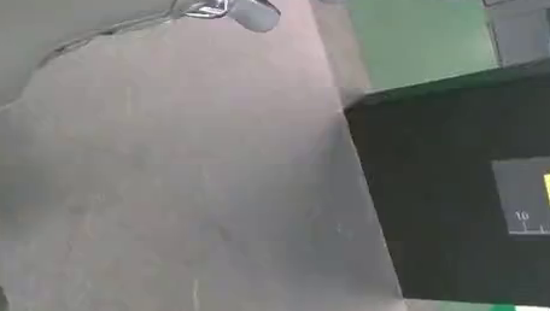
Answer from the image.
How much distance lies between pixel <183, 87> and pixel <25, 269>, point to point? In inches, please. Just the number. 3.9
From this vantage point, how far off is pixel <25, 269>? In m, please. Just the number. 0.187
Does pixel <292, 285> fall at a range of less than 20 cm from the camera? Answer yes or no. No
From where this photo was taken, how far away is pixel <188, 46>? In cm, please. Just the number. 24.6
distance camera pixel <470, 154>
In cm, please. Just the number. 28.7
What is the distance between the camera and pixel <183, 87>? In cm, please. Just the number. 24.3
